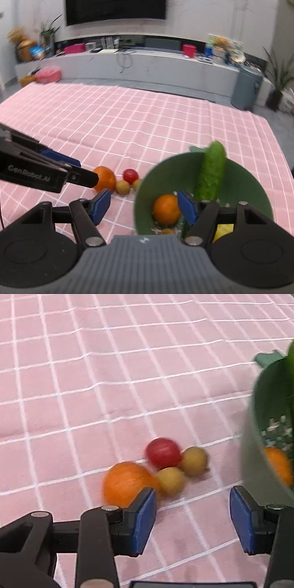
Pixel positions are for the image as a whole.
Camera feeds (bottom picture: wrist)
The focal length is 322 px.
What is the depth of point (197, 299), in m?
0.478
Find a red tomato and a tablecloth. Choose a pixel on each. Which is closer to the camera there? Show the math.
Red tomato: pixel (163, 453), depth ≈ 26.8 cm
Tablecloth: pixel (19, 371), depth ≈ 30.0 cm
Comparison: 26.8 < 30.0
Closer: red tomato
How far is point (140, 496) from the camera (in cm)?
13.5
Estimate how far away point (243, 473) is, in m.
0.268
